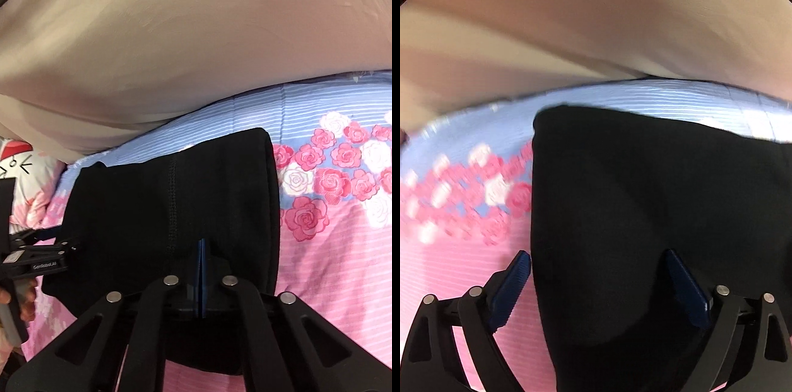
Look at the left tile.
Prompt: So how far away from us is the surface at <345, 122> in this picture (m)?
Response: 0.145m

Prompt: The surface at <130, 69>: less than 0.4m from camera?
Response: Yep

Prompt: Is the surface at <216, 53> at a shallower depth than the surface at <54, 121>?
Response: Yep

